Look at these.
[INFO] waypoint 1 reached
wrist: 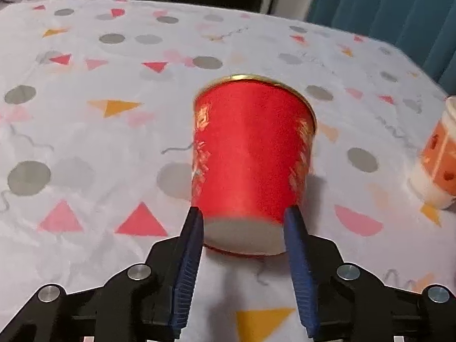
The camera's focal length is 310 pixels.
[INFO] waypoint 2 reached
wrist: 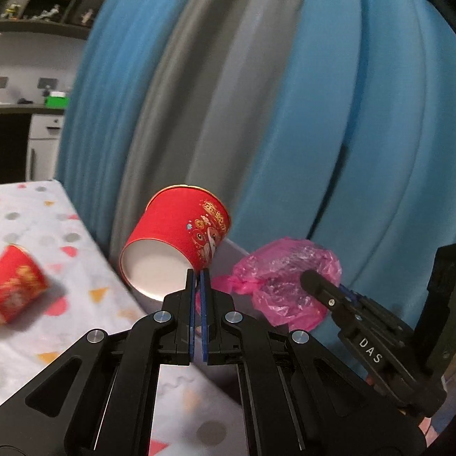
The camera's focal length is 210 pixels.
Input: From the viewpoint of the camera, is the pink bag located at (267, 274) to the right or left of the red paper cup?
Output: right
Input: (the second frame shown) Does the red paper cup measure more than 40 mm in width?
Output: yep
